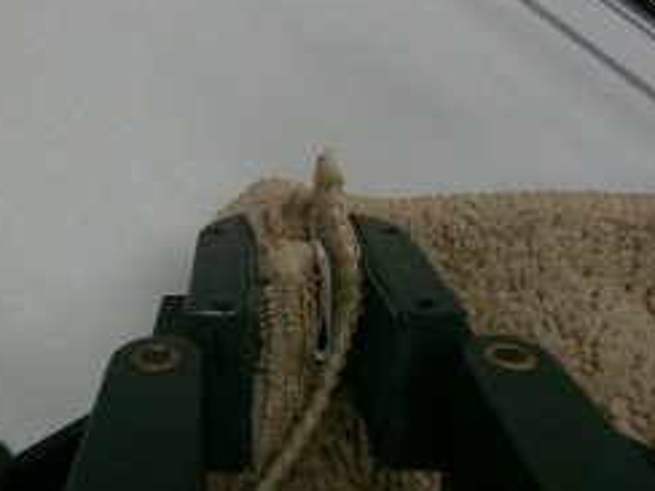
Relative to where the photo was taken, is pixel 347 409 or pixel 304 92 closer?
pixel 347 409

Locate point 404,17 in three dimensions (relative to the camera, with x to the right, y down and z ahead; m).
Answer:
(0.019, -0.059, 0.152)

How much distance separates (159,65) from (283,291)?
69 millimetres

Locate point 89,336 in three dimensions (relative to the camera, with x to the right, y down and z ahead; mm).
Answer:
(-44, 17, 103)

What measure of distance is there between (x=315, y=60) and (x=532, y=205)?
0.200 ft

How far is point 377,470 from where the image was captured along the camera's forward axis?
8.8 cm

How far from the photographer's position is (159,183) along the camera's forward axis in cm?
11.7

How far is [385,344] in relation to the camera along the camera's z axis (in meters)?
0.077

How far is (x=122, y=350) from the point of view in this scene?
2.59 inches

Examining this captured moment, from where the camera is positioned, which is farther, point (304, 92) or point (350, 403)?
point (304, 92)

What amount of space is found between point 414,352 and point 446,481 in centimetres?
1.7

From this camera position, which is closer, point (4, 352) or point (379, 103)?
point (4, 352)

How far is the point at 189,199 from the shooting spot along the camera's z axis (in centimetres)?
11.8

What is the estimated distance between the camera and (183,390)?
0.060m

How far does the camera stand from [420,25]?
15.2cm

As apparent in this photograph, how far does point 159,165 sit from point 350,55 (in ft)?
0.183

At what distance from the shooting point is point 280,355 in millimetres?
87
